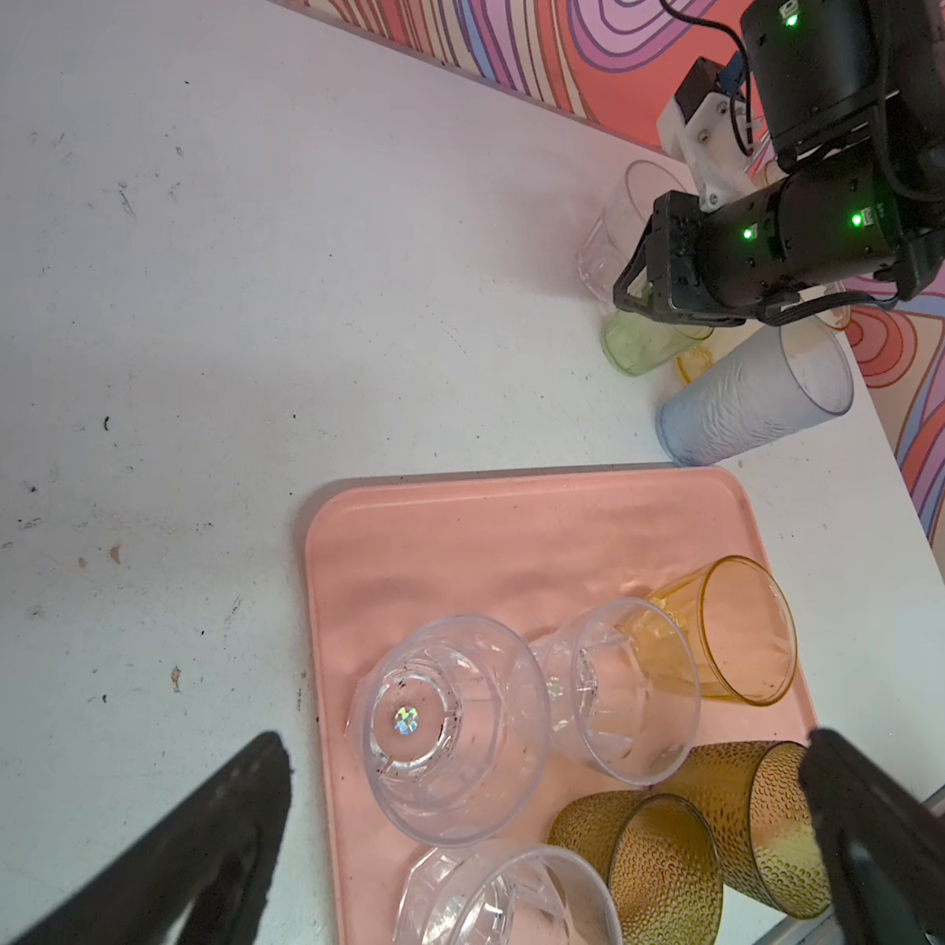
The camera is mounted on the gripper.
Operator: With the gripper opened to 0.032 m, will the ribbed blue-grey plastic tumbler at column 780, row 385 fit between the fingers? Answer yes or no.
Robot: no
